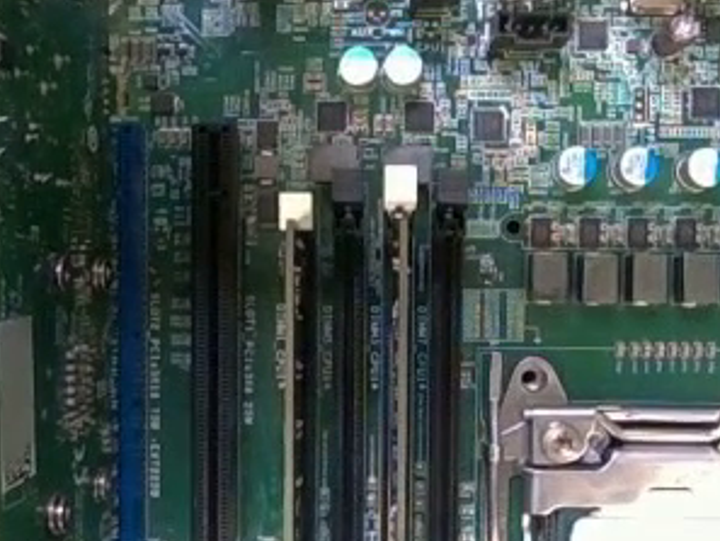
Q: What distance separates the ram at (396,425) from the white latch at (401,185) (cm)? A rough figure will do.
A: Best guess: 5 cm.
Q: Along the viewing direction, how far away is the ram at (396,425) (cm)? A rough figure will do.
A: I'd estimate 20 cm.
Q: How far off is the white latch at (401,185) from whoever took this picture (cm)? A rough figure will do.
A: It's about 19 cm away.
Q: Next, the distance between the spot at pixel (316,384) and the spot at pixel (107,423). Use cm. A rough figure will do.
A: approx 4 cm
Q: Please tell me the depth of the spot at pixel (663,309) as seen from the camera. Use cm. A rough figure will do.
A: Somewhere near 20 cm.
